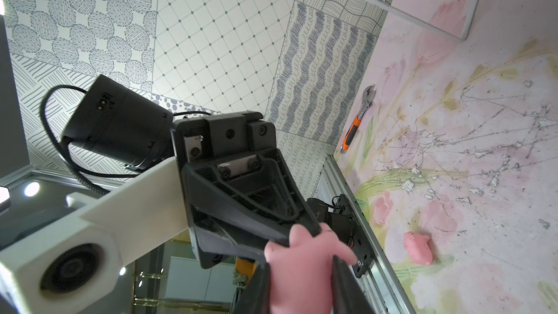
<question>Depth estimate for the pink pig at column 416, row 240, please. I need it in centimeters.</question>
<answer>31.9 centimeters</answer>
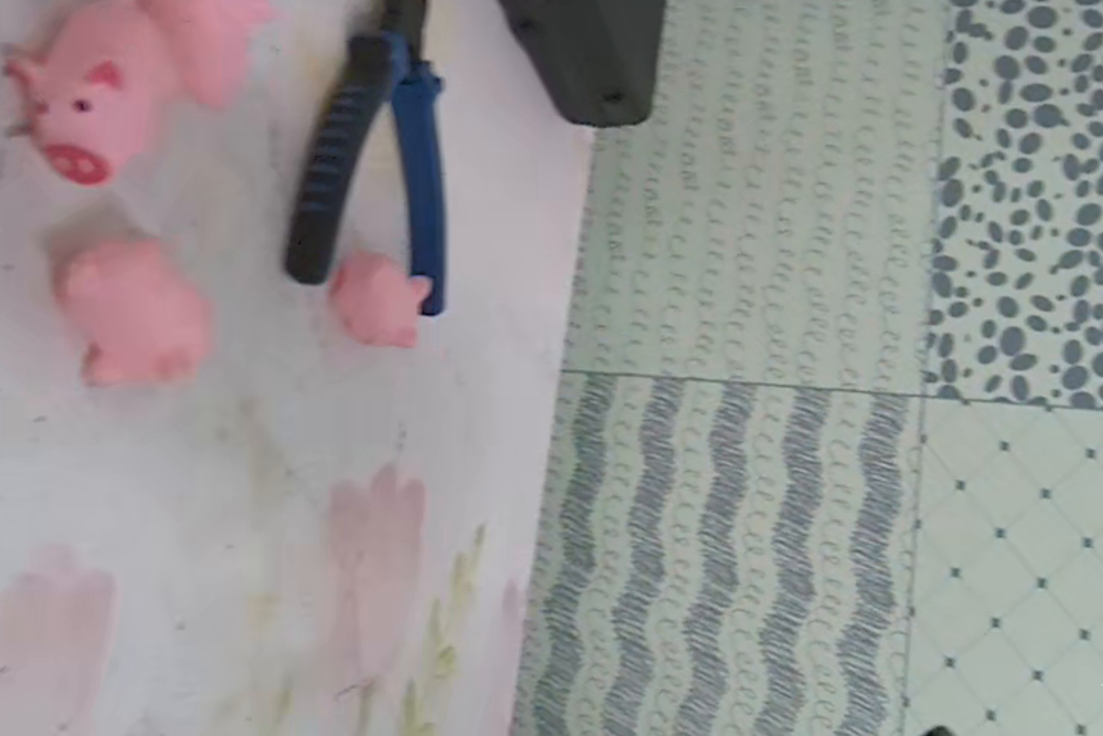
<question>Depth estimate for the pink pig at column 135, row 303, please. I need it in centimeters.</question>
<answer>28.1 centimeters</answer>
